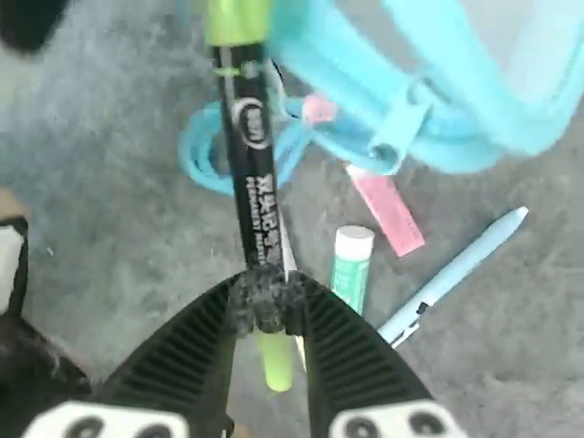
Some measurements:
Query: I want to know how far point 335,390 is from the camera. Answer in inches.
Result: 3.4 inches
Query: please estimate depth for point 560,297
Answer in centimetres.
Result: 24.8 centimetres
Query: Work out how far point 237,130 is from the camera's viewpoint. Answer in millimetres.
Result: 102 millimetres
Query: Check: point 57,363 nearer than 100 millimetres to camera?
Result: no
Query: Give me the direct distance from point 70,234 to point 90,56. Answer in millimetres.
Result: 98 millimetres
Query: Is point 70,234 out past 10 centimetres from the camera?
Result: yes
